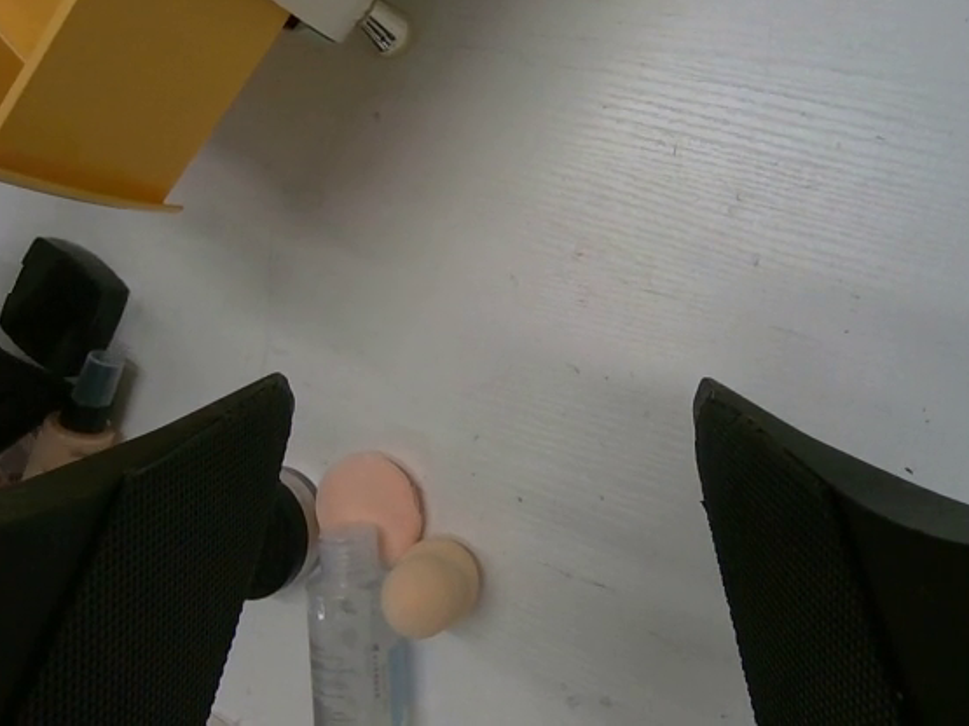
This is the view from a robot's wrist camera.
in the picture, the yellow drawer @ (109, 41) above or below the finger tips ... above
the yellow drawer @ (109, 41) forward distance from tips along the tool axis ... 10.8 cm
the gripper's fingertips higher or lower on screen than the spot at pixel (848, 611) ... higher
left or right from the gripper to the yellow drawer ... left
